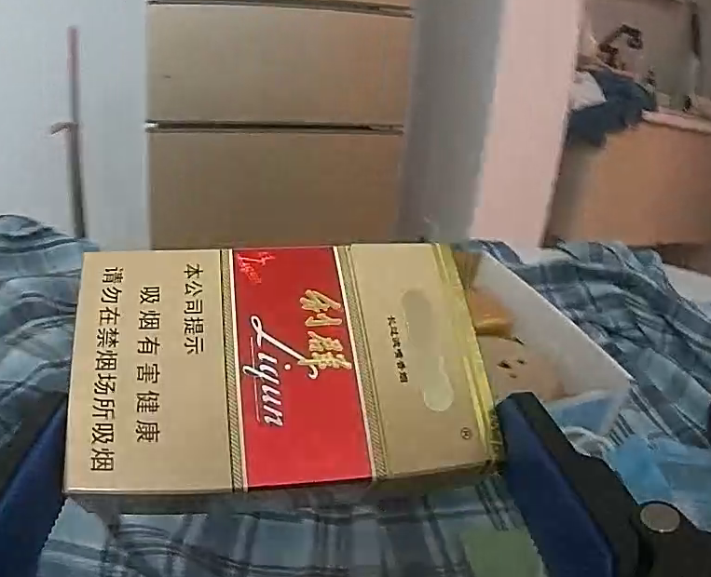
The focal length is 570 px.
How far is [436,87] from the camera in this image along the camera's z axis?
1.544 m

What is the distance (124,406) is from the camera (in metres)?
0.102

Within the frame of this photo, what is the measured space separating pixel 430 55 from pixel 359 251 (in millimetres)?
1584

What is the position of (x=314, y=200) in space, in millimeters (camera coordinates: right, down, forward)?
(-85, -184, 1192)

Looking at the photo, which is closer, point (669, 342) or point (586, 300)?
point (669, 342)

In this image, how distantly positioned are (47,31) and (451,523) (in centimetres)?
156.5

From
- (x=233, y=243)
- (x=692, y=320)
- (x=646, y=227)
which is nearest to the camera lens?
(x=692, y=320)

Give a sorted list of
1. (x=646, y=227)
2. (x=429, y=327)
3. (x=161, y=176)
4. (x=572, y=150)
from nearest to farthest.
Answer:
(x=429, y=327) < (x=161, y=176) < (x=572, y=150) < (x=646, y=227)

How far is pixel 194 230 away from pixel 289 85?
357 millimetres

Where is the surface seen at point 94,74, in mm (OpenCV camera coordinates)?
(-711, -584, 1378)

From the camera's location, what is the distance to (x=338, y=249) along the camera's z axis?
0.133 m

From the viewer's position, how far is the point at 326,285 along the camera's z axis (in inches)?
4.99

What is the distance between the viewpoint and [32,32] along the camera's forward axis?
126.2cm

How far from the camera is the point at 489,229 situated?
1469mm

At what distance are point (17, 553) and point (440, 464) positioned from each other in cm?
7.8

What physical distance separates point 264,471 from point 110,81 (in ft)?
5.160

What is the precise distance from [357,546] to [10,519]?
0.192m

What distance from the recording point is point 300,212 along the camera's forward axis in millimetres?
1195

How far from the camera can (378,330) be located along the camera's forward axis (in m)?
0.123

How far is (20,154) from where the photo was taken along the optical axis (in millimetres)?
1406

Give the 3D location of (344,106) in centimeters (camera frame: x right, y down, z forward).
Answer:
(-1.9, -36.7, 111.8)

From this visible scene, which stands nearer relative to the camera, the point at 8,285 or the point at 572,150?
the point at 8,285

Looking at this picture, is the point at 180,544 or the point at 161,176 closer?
the point at 180,544
